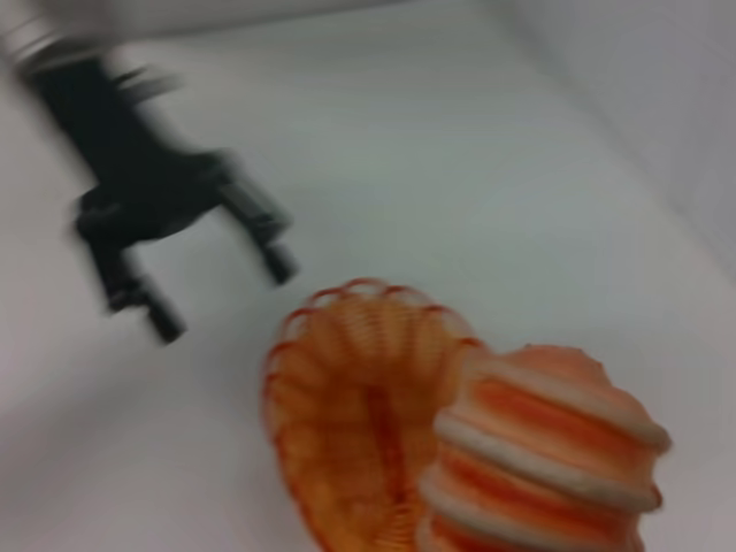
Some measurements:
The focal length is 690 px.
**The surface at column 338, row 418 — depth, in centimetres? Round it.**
~41 cm

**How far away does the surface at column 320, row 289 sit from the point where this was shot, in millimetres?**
~495 mm

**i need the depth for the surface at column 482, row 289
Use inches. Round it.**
~19 in

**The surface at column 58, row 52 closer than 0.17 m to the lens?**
no

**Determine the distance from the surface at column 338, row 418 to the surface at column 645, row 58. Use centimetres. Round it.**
~38 cm

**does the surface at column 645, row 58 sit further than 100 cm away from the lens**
no

